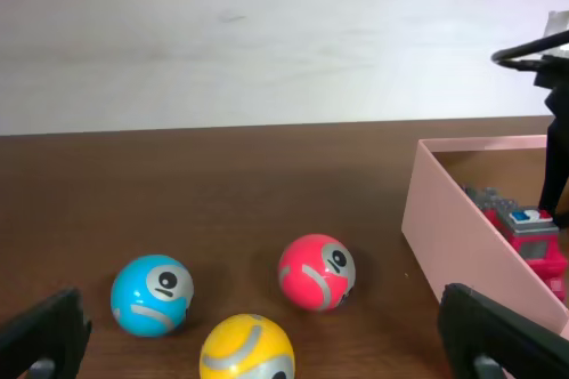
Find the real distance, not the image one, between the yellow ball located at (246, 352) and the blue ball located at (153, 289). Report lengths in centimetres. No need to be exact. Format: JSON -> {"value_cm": 8}
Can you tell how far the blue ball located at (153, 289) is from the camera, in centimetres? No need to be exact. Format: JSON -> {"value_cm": 25}
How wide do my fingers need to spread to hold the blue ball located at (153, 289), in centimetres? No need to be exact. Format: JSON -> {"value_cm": 5}
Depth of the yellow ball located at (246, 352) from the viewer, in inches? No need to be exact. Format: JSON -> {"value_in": 8}
